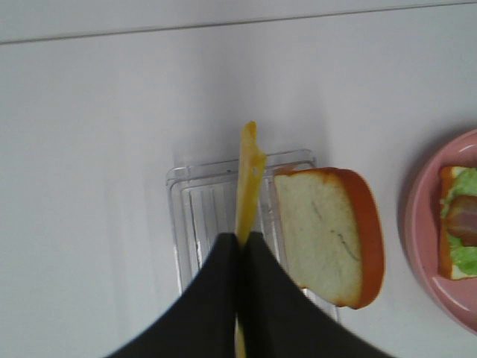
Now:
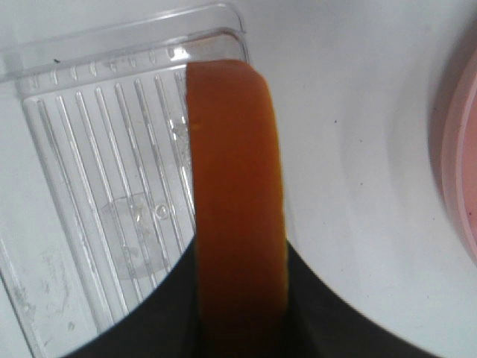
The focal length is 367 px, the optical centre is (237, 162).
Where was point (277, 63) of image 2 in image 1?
hidden
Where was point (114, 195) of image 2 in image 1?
hidden
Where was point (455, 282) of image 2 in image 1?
[422, 314]
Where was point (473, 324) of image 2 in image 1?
[436, 344]
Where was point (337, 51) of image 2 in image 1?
hidden
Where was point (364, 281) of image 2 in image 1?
[369, 312]
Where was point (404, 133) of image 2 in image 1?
[386, 221]
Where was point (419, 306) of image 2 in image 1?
[403, 331]
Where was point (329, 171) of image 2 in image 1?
hidden
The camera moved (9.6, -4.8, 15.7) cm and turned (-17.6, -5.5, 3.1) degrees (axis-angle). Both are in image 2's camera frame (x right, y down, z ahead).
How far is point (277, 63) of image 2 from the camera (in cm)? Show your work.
In image 1: hidden, so can't triangulate
Depth ~ 20.2 cm
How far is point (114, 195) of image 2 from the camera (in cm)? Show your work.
In image 1: hidden, so can't triangulate
Depth ~ 21.7 cm
